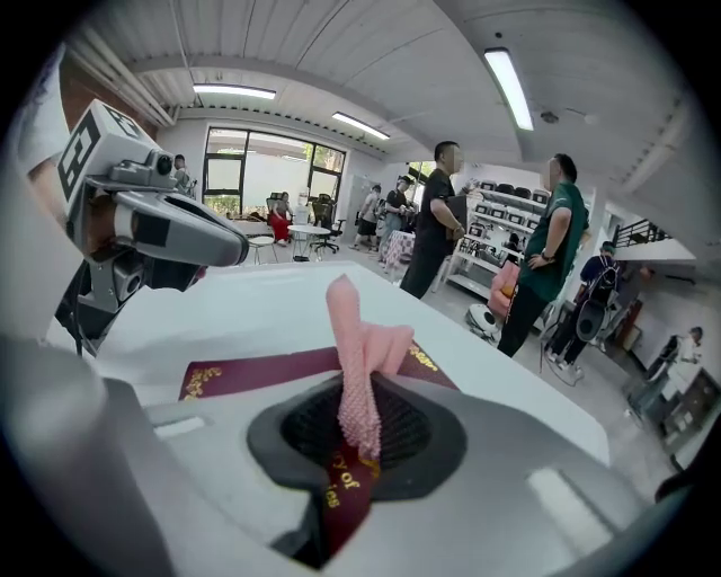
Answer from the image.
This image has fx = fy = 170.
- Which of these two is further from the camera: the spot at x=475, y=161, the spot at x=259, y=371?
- It would be the spot at x=475, y=161.
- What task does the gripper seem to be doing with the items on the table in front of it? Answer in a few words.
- Handling a ribbon and soft item
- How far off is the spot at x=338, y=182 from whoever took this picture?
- About 4.48 meters.
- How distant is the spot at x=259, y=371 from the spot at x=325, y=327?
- Close to 0.16 meters.
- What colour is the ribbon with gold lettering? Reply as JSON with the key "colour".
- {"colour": "maroon"}
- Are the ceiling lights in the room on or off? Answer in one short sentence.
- The ceiling lights are on.
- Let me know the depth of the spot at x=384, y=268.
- It's 3.19 meters away.
